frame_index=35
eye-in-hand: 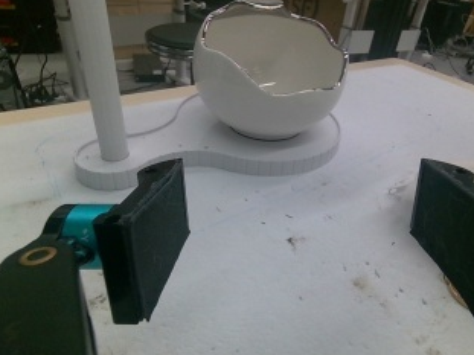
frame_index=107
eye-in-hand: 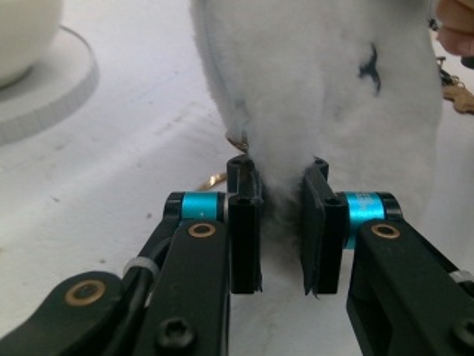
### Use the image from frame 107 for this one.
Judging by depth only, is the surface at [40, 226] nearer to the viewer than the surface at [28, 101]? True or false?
True

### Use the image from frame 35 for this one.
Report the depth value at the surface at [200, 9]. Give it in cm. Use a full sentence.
The camera's distance to the surface at [200, 9] comes out to 213.0 cm.

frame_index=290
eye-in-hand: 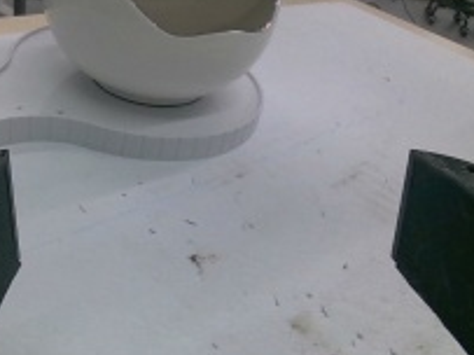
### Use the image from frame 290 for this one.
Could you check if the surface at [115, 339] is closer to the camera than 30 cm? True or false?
True

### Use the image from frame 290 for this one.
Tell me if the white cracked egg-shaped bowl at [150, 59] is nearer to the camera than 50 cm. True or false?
True

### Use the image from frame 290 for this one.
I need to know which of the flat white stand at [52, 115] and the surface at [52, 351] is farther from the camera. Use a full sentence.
From the camera's viewpoint, the farther of the flat white stand at [52, 115] and the surface at [52, 351] is the flat white stand at [52, 115].

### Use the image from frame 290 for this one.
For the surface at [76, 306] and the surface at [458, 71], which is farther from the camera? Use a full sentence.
Of the surface at [76, 306] and the surface at [458, 71], the more distant from the viewpoint is the surface at [458, 71].

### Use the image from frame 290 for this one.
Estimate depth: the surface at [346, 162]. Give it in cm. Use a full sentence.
By my estimate, the surface at [346, 162] is 33.7 cm from the camera.

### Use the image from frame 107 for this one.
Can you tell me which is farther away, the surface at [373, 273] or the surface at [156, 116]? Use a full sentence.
Given the surface at [373, 273] and the surface at [156, 116], the farther one from the lens is the surface at [156, 116].

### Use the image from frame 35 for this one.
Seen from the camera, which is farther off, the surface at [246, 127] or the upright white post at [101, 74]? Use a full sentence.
Comparing the upright white post at [101, 74] and the surface at [246, 127], the more distant object is the surface at [246, 127].

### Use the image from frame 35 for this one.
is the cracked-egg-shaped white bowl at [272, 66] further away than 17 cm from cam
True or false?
True

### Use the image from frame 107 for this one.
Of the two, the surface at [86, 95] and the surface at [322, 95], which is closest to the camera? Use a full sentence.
The nearer to the camera, of the surface at [86, 95] and the surface at [322, 95], is the surface at [322, 95].

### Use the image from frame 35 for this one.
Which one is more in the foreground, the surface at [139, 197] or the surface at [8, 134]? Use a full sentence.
Looking at the surface at [139, 197] and the surface at [8, 134], the camera sits closer to the surface at [139, 197].

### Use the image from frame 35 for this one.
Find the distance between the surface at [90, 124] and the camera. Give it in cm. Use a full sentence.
The camera's distance to the surface at [90, 124] comes out to 33.8 cm.

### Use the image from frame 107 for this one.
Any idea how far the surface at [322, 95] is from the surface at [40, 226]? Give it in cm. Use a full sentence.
As the crow flies, the surface at [322, 95] to the surface at [40, 226] is 14.1 cm.

